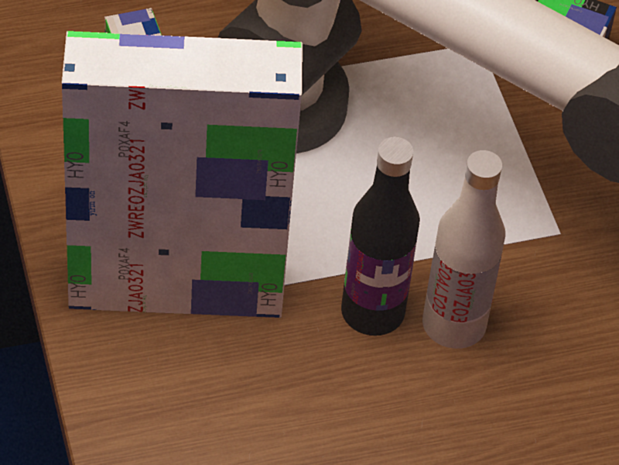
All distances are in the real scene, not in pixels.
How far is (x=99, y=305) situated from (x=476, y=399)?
35.5 centimetres

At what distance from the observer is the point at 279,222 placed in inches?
81.36

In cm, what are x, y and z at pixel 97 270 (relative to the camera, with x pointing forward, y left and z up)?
(212.4, 19.1, -3.4)

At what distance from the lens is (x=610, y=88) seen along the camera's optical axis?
201.7 centimetres

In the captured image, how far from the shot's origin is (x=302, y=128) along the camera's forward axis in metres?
2.276

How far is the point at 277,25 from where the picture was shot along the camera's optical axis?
219.1 cm

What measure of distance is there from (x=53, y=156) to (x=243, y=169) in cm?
33.4

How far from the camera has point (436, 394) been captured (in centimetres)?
214.0

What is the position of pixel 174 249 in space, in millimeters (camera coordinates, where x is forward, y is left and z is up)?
(2099, 120, -15)

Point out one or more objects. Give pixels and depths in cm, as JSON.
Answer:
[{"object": "box", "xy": [179, 172], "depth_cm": 201.3}]

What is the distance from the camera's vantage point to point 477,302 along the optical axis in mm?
2119

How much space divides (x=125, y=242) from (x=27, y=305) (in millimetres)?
1129

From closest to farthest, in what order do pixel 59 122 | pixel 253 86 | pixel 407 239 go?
pixel 253 86 < pixel 407 239 < pixel 59 122

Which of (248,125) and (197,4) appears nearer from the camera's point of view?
(248,125)

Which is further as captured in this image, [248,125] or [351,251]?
[351,251]

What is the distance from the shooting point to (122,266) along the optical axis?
2.118 metres

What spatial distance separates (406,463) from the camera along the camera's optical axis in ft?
6.864

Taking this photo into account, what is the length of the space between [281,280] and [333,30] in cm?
25.8
